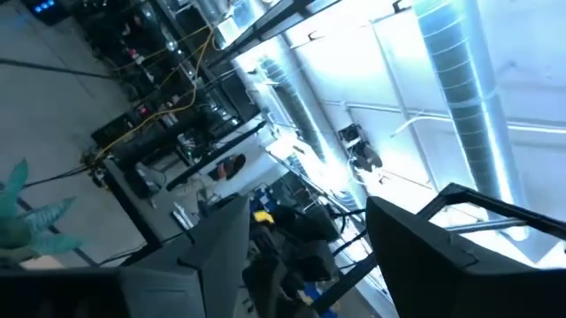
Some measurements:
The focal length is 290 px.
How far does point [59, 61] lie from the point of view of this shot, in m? 4.1
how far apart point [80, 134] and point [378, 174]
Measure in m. 4.1
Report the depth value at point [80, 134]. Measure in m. 3.4
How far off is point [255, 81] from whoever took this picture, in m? 5.2
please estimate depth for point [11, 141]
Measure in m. 2.3
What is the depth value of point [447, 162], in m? 3.1
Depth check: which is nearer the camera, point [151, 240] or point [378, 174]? point [151, 240]
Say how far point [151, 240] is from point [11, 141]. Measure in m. 2.2
